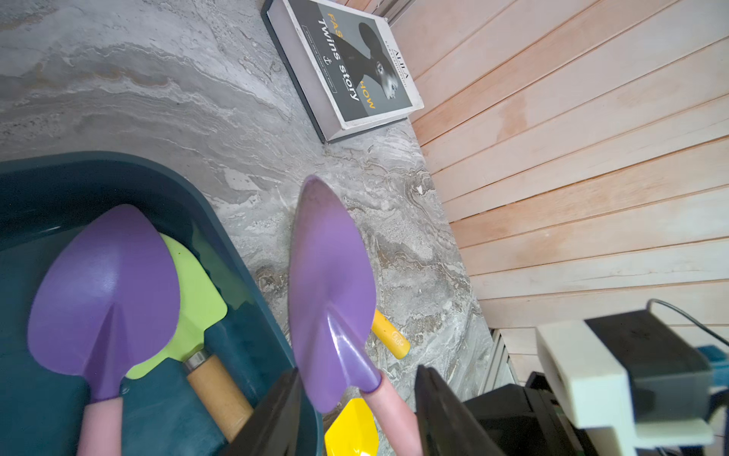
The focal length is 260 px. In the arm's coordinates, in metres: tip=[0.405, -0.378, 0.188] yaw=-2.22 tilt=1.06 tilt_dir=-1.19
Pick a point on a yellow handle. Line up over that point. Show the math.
Yellow handle: pixel (385, 331)
Going straight down, the gripper lands at: (307, 370)
Gap right in the picture ≈ 0.183 m
Gap up in the picture ≈ 0.022 m
Picture right, in the arm's axes = (cos(yaw), sin(yaw)) = (cos(-2.22), sin(-2.22)) = (-0.605, -0.797)
Picture up, in the arm's axes = (-sin(yaw), cos(yaw)) = (0.797, -0.605)
Move = gap right × picture right + gap up × picture up = 0.183 × (-0.605, -0.797) + 0.022 × (0.797, -0.605) = (-0.093, -0.159) m
Target = tip + move = (0.405, -0.378) + (-0.093, -0.159) = (0.312, -0.537) m
Length of the move = √((-0.093)² + (-0.159)²) = 0.184 m
Lined up already (within 0.02 m)? 0.184 ≥ 0.02, so no
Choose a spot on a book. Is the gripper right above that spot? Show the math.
Book: pixel (335, 43)
Going straight down, the gripper lands at: (307, 370)
Gap right in the picture ≈ 0.066 m
Gap up in the picture ≈ 0.369 m
Picture right, in the arm's axes = (cos(yaw), sin(yaw)) = (cos(-2.22), sin(-2.22)) = (-0.605, -0.797)
Picture up, in the arm's axes = (-sin(yaw), cos(yaw)) = (0.797, -0.605)
Move = gap right × picture right + gap up × picture up = 0.066 × (-0.605, -0.797) + 0.369 × (0.797, -0.605) = (0.254, -0.276) m
Target = tip + move = (0.405, -0.378) + (0.254, -0.276) = (0.659, -0.654) m
Length of the move = √(0.254² + (-0.276)²) = 0.375 m
Lined up (within 0.02 m)? 0.375 ≥ 0.02, so no
